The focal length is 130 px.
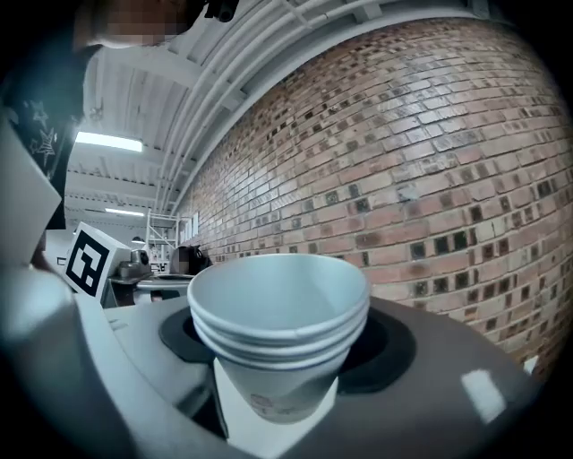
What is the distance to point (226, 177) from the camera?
1.035 meters

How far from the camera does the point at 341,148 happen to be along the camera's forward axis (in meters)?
0.453

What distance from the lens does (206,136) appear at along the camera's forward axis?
165.2 cm

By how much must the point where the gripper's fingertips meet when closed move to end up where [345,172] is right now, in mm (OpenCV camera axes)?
(223, -243, 337)

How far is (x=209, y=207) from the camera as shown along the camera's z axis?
1220mm

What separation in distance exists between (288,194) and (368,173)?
0.334 meters

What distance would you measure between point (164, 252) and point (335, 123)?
10.649 ft

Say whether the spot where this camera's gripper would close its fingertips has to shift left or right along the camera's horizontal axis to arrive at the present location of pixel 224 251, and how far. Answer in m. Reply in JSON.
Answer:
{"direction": "left", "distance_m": 0.440}

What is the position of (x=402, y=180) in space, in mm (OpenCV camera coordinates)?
(356, -136, 322)

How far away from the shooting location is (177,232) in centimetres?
216.0

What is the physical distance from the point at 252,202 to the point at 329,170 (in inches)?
18.39

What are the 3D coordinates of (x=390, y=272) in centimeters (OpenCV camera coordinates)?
(31.3, 14.0, 32.7)

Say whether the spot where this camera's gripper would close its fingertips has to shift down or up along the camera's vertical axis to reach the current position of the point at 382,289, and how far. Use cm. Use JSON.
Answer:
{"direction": "down", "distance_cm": 13.9}

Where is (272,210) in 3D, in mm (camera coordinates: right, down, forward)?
(-59, -75, 658)

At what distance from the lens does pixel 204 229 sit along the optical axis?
125.0 centimetres

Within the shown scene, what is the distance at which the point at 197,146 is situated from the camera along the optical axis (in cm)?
181.5

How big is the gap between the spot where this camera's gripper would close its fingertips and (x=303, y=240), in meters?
0.434

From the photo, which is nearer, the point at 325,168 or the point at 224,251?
the point at 325,168

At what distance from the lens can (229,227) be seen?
2.999 ft

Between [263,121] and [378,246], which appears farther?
[263,121]

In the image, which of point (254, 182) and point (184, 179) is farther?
point (184, 179)

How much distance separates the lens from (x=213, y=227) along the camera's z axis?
1104 mm

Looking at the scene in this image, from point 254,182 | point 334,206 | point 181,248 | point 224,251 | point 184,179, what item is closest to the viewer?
point 334,206

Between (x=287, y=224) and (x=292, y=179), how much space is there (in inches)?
8.04

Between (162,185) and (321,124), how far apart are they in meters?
3.443

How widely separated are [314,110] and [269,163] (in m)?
0.359

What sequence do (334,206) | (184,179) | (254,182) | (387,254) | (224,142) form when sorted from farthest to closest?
1. (184,179)
2. (224,142)
3. (254,182)
4. (334,206)
5. (387,254)
